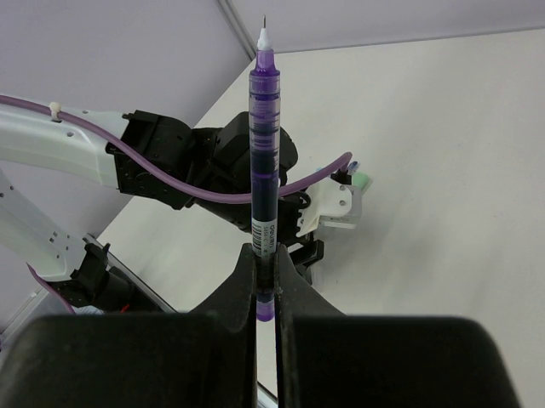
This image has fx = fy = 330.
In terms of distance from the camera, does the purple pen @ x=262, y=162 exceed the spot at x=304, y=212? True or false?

false

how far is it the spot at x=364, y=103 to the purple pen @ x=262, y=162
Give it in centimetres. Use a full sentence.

The estimated distance from the purple pen @ x=262, y=162 to the spot at x=364, y=103 is 59.9 cm.

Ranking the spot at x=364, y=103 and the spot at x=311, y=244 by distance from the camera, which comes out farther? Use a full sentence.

Of the pair the spot at x=364, y=103 and the spot at x=311, y=244, the one farther out is the spot at x=364, y=103.

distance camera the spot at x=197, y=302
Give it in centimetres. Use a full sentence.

The camera is separated from the spot at x=197, y=302 by 54.2 cm.

